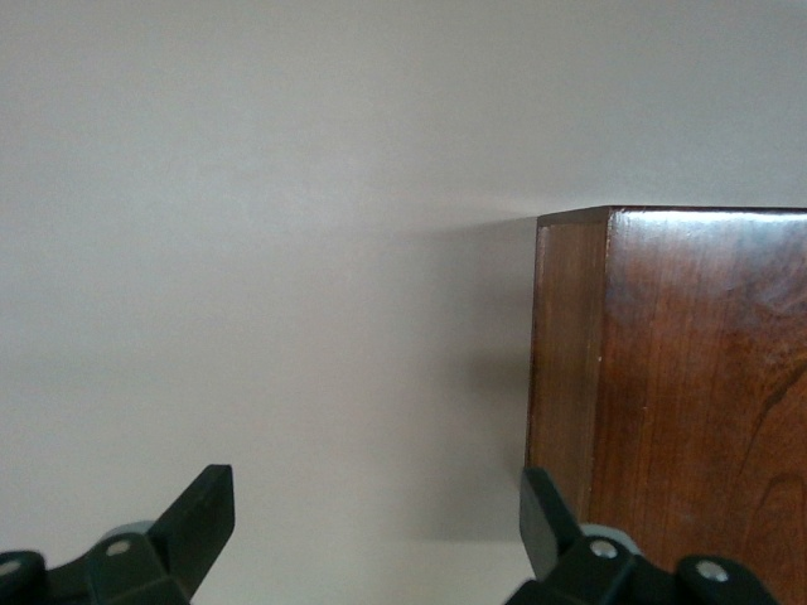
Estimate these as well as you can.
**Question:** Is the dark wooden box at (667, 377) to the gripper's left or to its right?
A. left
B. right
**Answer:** B

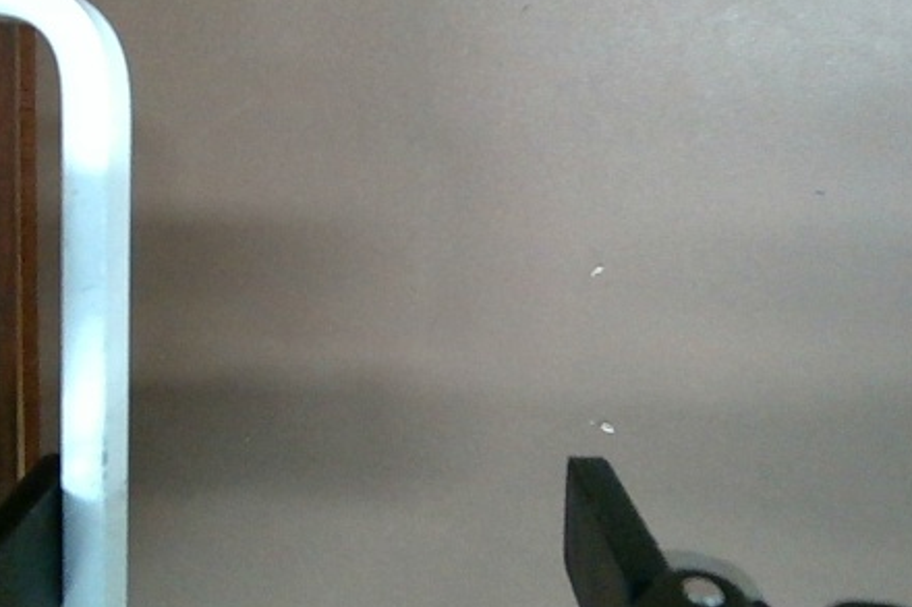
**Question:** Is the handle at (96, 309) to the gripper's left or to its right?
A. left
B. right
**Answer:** A

